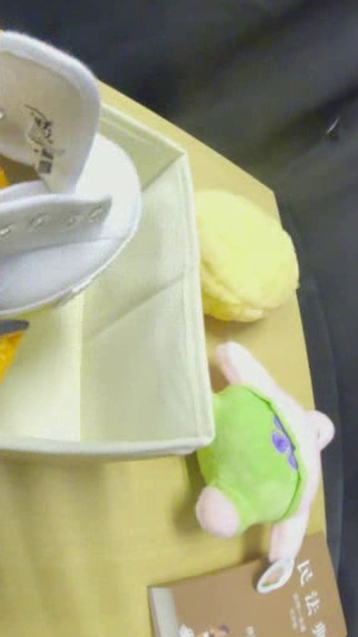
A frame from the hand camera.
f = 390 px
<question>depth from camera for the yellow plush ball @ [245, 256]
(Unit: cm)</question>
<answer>About 40.5 centimetres from the camera.</answer>
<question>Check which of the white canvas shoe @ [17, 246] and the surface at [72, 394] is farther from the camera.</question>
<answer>the surface at [72, 394]</answer>
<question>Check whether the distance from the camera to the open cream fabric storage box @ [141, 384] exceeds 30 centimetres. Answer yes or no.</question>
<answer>No.</answer>
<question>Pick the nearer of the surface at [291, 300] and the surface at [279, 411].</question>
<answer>That's the surface at [279, 411].</answer>
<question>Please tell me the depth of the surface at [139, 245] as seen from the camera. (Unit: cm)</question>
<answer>The camera is 26.3 centimetres from the surface at [139, 245].</answer>
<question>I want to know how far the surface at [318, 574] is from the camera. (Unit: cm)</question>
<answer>Depth: 39.7 centimetres.</answer>
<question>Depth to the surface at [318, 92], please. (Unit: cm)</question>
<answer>It's 71.2 centimetres away.</answer>
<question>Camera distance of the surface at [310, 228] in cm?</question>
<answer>That's 85.8 centimetres.</answer>
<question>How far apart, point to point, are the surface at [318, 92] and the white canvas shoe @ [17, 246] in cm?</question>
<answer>approx 86.1 centimetres</answer>
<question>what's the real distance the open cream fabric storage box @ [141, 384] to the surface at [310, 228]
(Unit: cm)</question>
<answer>Best guess: 77.4 centimetres.</answer>
